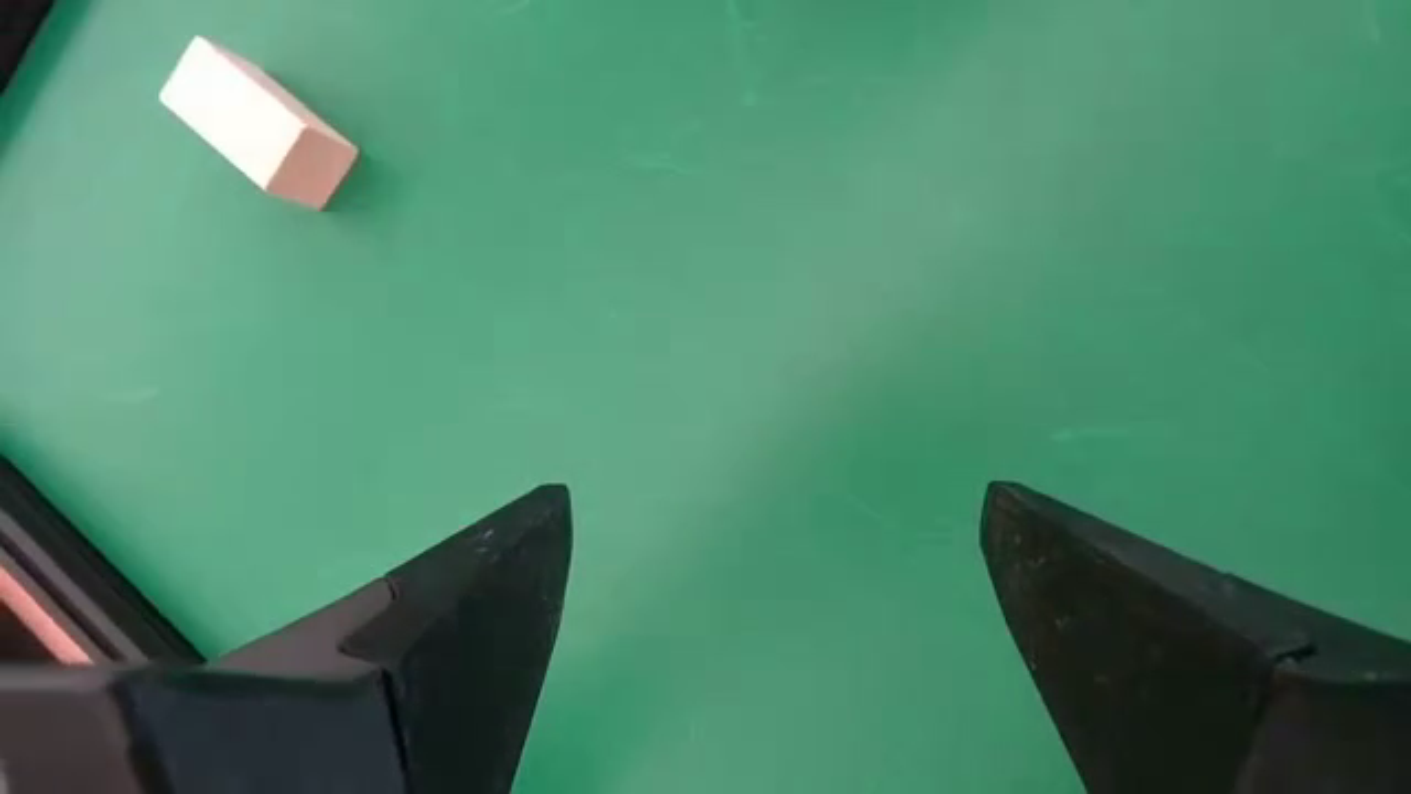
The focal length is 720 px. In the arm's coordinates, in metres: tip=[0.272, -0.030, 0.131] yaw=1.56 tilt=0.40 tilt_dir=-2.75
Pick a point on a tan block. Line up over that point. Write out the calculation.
Tan block: pixel (261, 126)
Going straight down, the gripper lands at: (807, 466)
Error right in the picture ~ -0.191 m
Error up in the picture ~ 0.120 m
Picture right, in the arm's axes = (cos(yaw), sin(yaw)) = (cos(1.56), sin(1.56)) = (0.011, 1.000)
Picture up, in the arm's axes = (-sin(yaw), cos(yaw)) = (-1.000, 0.011)
Move = error right * picture right + error up * picture up = -0.191 * (0.011, 1.000) + 0.120 * (-1.000, 0.011) = (-0.122, -0.190) m
Target = tip + move = (0.272, -0.030) + (-0.122, -0.190) = (0.150, -0.220) m
Length of the move = sqrt((-0.122)**2 + (-0.190)**2) = 0.226 m
Lined up before moving (within 0.02 m)? 0.226 >= 0.02, so no
